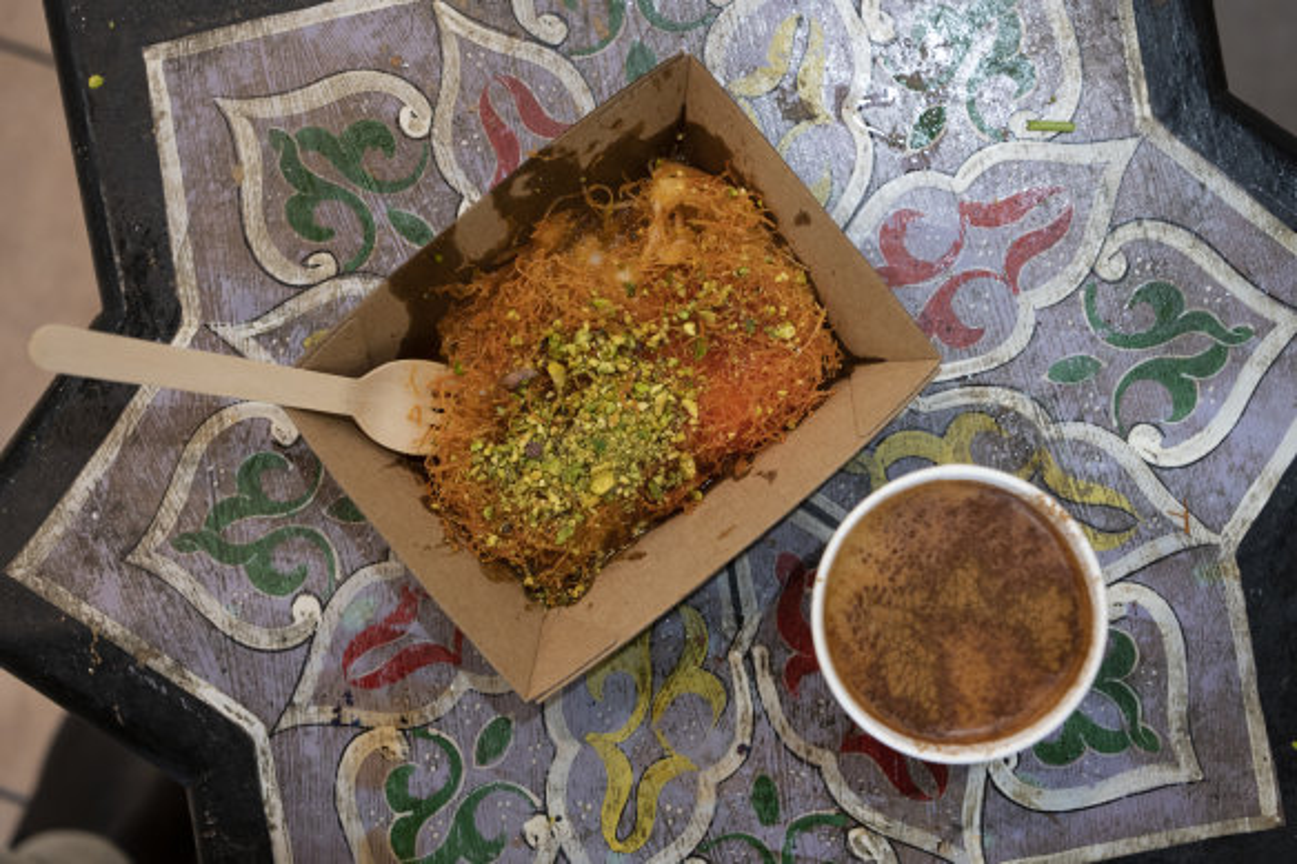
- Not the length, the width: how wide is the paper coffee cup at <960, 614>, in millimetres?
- 92 millimeters.
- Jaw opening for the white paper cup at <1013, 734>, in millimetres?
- 89 millimeters.
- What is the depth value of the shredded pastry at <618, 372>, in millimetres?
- 374 millimeters.
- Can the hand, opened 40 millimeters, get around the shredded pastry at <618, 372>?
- Nope.
